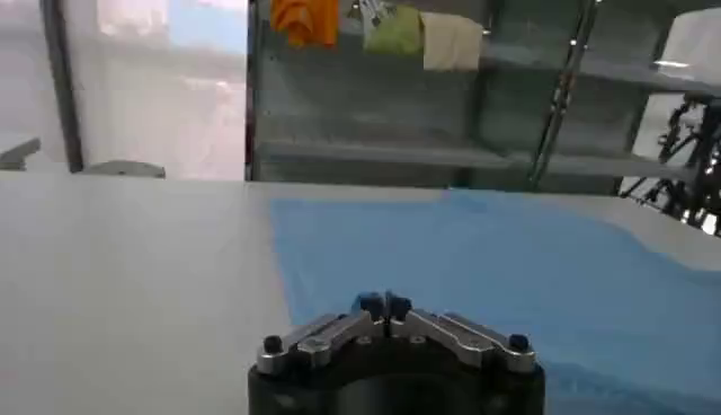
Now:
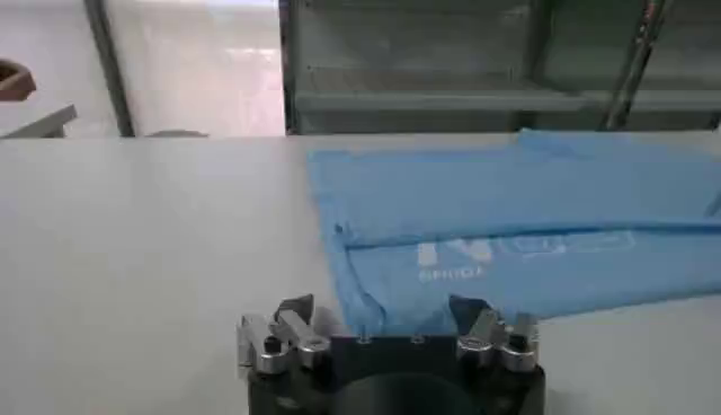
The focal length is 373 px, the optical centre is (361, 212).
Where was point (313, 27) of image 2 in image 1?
[275, 75]
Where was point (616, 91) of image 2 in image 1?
[537, 155]
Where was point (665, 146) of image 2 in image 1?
[562, 207]
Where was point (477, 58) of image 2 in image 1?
[422, 115]
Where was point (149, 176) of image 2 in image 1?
[118, 214]
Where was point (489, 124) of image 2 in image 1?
[432, 174]
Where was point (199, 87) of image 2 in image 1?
[156, 119]
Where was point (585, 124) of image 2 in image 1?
[512, 180]
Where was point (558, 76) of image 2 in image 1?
[491, 136]
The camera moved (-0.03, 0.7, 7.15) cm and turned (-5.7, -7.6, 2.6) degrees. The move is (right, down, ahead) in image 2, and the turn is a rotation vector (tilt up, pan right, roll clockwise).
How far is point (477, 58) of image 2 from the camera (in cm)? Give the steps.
Match in image 1: (422, 115)
Lens distortion: small
Corrected for the turn = (422, 115) rotated by (5.7, 7.6, -2.6) degrees = (471, 66)
Disparity in y = 66 − 58 = 8 px, too small to triangulate
Depth by eye ≈ 140.4 cm
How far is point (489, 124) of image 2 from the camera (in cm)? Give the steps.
Match in image 1: (432, 174)
Lens distortion: small
Corrected for the turn = (432, 174) rotated by (5.7, 7.6, -2.6) degrees = (484, 129)
Disparity in x = 484 − 489 = -5 px, too small to triangulate
Depth by eye ≈ 148.9 cm
